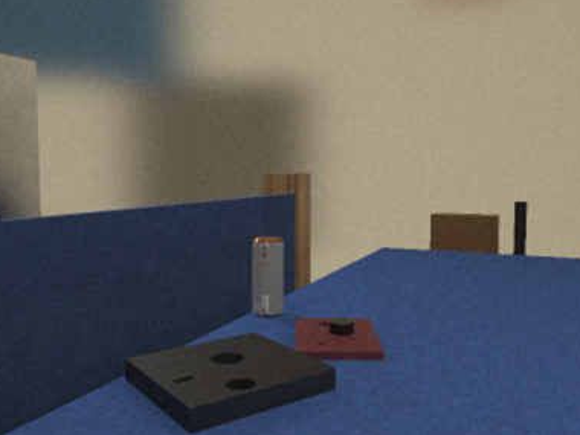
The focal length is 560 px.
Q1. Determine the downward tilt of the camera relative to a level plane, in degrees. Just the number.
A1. 5

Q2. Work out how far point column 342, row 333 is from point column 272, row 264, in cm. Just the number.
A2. 19.6

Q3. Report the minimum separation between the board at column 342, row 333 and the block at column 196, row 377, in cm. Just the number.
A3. 2.1

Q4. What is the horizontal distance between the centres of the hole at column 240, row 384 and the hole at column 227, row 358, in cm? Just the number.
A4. 8.6

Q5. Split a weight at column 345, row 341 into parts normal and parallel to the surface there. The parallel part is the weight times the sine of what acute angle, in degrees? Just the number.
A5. 2

